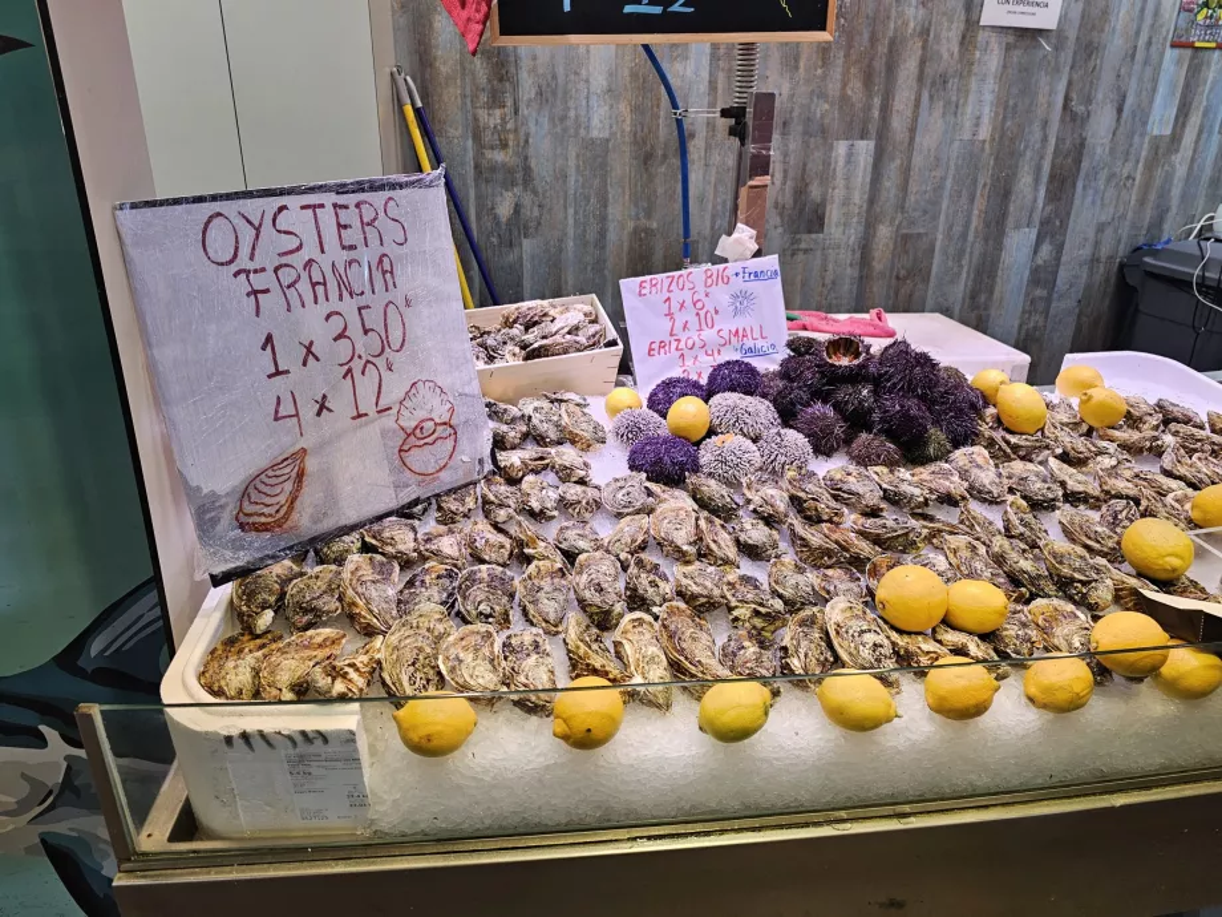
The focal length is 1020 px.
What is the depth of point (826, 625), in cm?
114.5
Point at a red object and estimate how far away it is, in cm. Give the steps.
Position in the image: (845, 324)
Edges: (788, 323), (894, 328)
Size in the image = √((894 - 788)² + (328 - 323)²) = 106 px
Actual size ≈ 22.3 cm
Distance from the camera = focal length · actual size / size in the image = 1020 · 22.3 / 106 = 214.6 cm
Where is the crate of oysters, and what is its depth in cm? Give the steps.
Position in the image: (545, 348)
Edges: (472, 348), (623, 347)
Size in the image = √((623 - 472)² + (348 - 347)²) = 151 px
Actual size ≈ 24.3 cm
Distance from the camera = focal length · actual size / size in the image = 1020 · 24.3 / 151 = 164.1 cm
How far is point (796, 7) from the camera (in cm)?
160.2
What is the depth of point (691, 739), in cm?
104.3
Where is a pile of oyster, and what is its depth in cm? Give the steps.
Position in the image: (538, 332)
Edges: (472, 343), (602, 323)
Size in the image = √((602 - 472)² + (343 - 323)²) = 132 px
Actual size ≈ 21.4 cm
Distance from the camera = focal length · actual size / size in the image = 1020 · 21.4 / 132 = 165.4 cm
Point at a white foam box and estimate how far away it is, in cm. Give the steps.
Position in the image: (551, 367)
Edges: (477, 367), (622, 356)
Size in the image = √((622 - 477)² + (367 - 356)²) = 145 px
Actual size ≈ 23.0 cm
Distance from the camera = focal length · actual size / size in the image = 1020 · 23.0 / 145 = 161.8 cm
